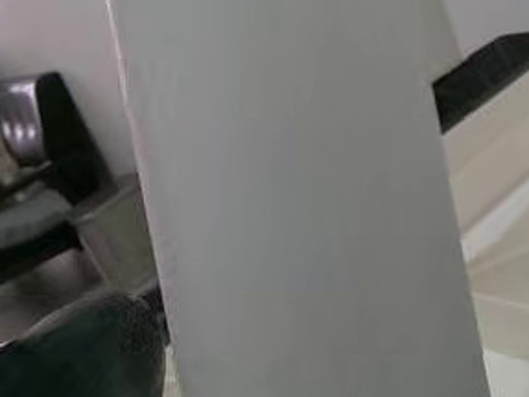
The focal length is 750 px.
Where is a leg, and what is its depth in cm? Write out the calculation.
Pixel: (295, 226)
Opposite edges: (154, 234), (446, 179)
Span in pixels = √((446 - 154)² + (234 - 179)²) = 297 px
Real span ≈ 3.6 cm
Distance = focal length × real span / span in pixels = 750 × 3.6 / 297 = 9.1 cm
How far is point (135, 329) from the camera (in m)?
0.088
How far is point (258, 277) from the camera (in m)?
0.084
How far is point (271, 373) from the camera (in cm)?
8.3
